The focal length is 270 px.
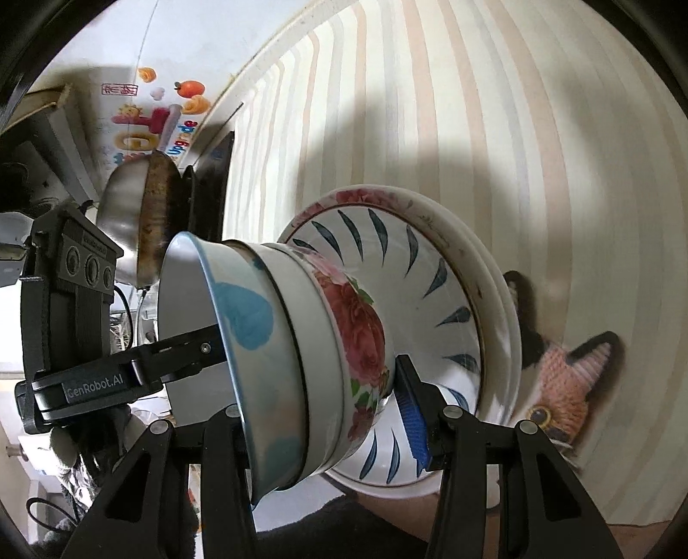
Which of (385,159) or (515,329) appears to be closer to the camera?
(515,329)

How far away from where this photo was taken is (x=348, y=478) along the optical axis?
0.155m

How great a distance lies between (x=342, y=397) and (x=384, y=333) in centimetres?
3.4

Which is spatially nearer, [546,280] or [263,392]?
[263,392]

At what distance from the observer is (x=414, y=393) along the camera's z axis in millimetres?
91

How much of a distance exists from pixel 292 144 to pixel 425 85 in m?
0.164

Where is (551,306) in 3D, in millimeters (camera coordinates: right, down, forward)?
(105, 6, 103)

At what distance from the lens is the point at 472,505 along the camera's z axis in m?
0.041

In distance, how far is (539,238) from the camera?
0.349ft

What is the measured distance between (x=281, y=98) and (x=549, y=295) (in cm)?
36.3

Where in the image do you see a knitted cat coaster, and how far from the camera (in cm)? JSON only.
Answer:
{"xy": [563, 379], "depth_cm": 9.7}

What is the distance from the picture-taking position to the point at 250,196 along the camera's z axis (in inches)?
12.95

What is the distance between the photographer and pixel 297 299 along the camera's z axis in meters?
0.077

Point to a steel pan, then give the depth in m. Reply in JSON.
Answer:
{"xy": [133, 215], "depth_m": 0.324}

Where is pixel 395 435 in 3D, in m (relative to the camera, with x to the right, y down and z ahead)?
(0.032, 0.087, 0.147)

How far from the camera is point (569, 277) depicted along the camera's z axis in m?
0.096

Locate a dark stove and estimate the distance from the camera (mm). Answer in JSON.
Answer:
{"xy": [211, 189], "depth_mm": 450}

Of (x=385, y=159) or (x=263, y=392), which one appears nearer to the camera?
(x=263, y=392)

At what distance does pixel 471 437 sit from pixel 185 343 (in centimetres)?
11.2

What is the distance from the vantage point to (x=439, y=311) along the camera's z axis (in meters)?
0.118
